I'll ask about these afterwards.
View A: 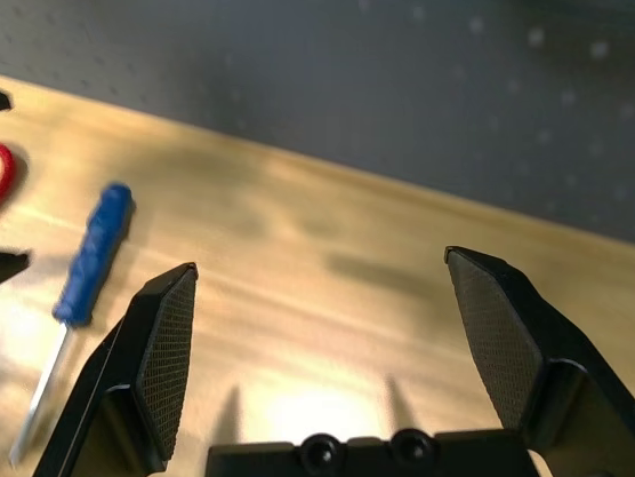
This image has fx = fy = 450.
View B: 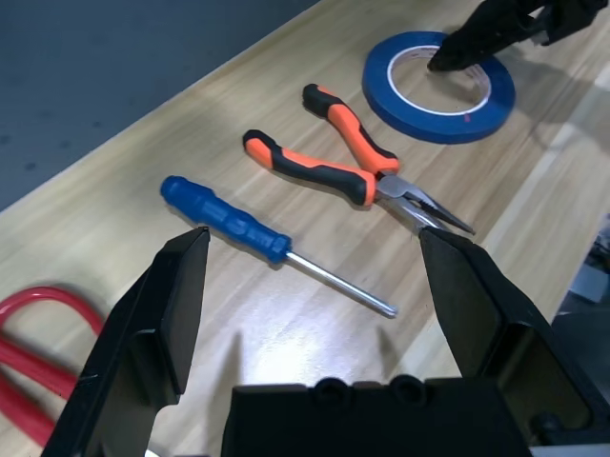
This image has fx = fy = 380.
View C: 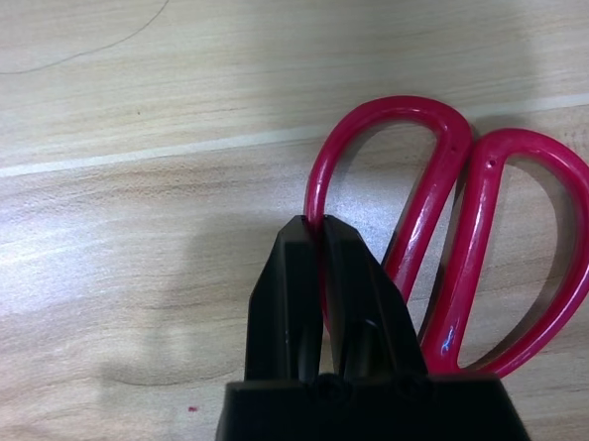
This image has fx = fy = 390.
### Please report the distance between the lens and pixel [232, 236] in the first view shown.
Looks like 27 centimetres.

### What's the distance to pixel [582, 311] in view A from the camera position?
The camera is 25 centimetres from pixel [582, 311] in view A.

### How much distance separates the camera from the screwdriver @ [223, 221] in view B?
The camera is 22 centimetres from the screwdriver @ [223, 221] in view B.

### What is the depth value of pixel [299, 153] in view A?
Approximately 30 centimetres.

